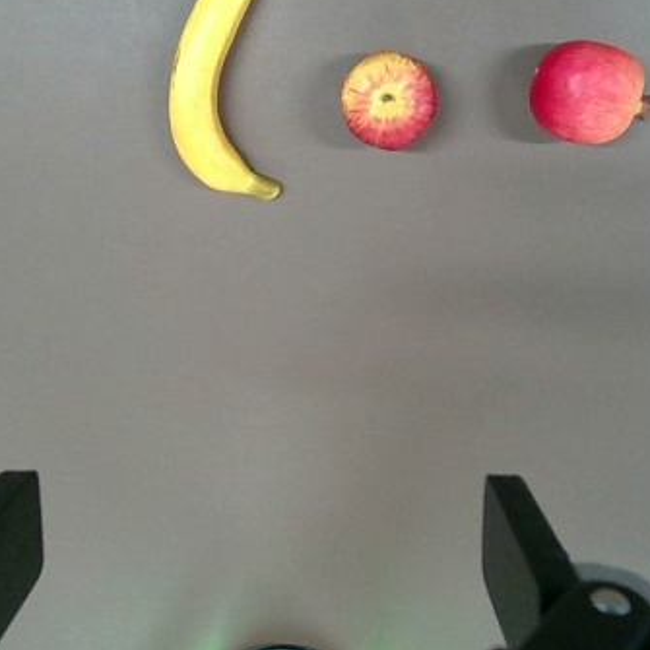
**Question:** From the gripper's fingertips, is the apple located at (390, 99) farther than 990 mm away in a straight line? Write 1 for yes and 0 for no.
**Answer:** 0

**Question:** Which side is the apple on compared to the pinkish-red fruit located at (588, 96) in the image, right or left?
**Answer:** left

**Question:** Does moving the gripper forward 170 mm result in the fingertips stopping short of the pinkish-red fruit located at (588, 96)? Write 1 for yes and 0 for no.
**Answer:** 1

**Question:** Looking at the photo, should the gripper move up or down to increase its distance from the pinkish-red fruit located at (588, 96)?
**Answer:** down

